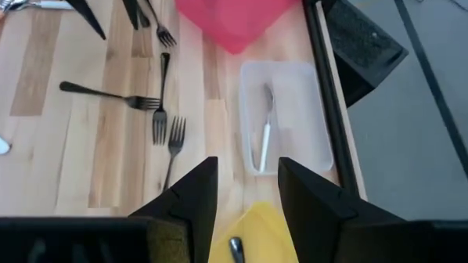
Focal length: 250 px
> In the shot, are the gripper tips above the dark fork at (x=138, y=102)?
no
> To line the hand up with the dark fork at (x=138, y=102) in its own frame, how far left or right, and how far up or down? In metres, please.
0.157 metres to the left / 0.060 metres down
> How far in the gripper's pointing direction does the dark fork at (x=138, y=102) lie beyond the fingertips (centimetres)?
31.9 centimetres
